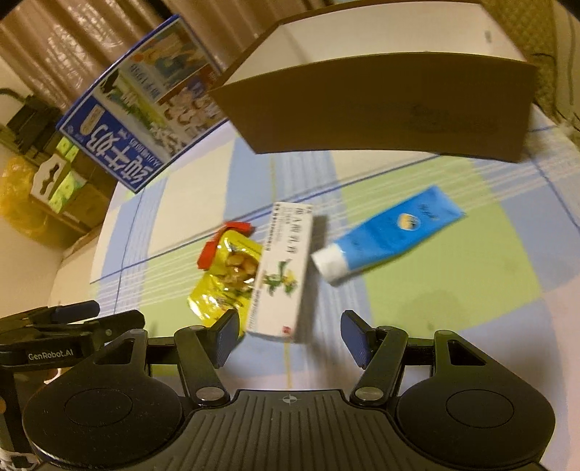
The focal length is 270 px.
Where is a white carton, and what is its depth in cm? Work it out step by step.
Location: (281, 275)
Edges: (259, 265), (305, 273)
Size in pixels = sqrt((305 - 259)^2 + (273 - 265)^2) = 47 px
Actual size ≈ 4.0 cm
Distance from the camera = focal length * actual size / size in pixels = 270 * 4.0 / 47 = 23.0 cm
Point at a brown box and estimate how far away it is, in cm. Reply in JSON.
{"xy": [381, 109], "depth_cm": 22.4}
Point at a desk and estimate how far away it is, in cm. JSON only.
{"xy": [453, 308], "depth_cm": 18.0}
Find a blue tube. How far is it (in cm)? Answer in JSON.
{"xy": [392, 236], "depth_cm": 22.1}
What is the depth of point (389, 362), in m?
0.071
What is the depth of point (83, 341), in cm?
12.9
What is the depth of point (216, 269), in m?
0.268
